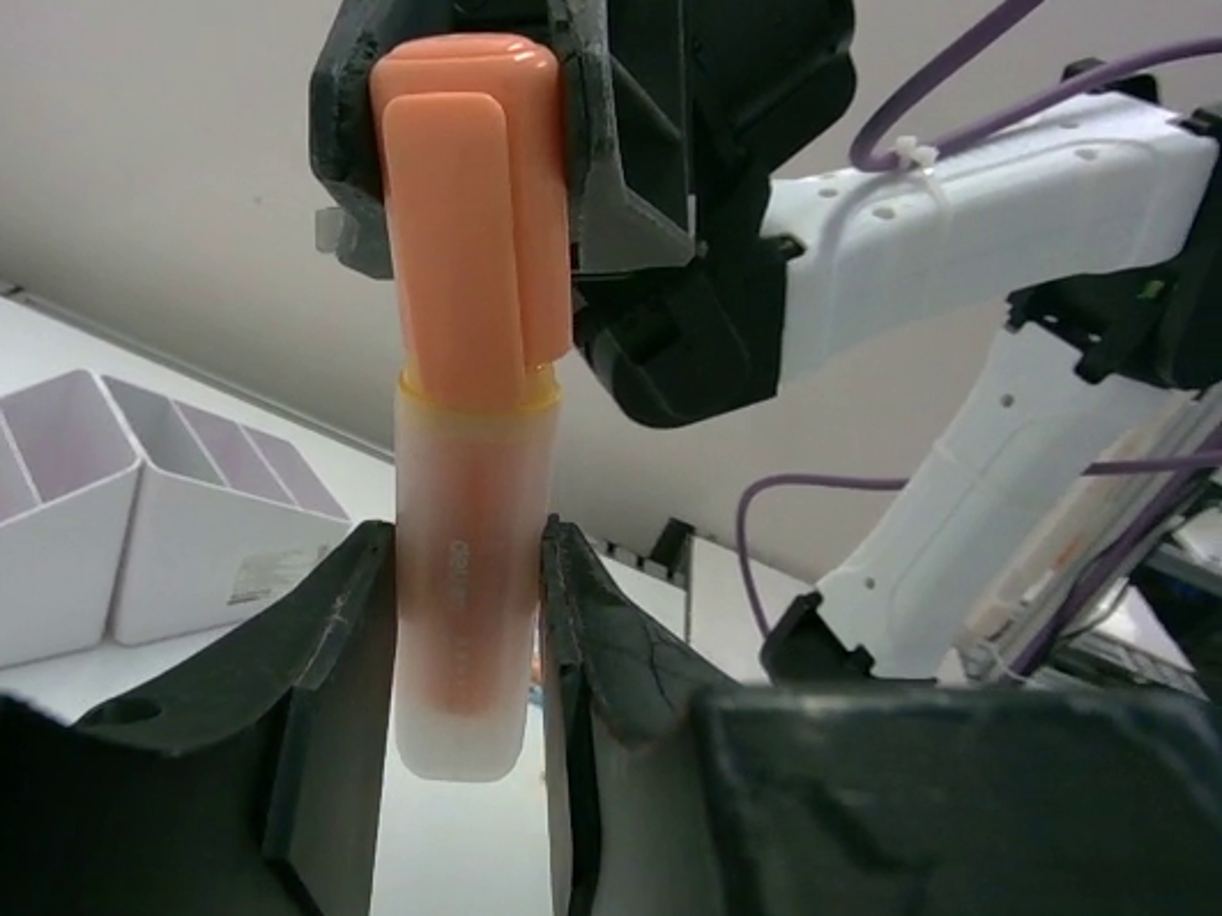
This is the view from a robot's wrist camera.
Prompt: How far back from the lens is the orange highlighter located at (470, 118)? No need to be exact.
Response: About 10 cm from the camera.

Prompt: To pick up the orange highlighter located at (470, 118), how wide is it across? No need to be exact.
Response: That'd be about 2 cm.

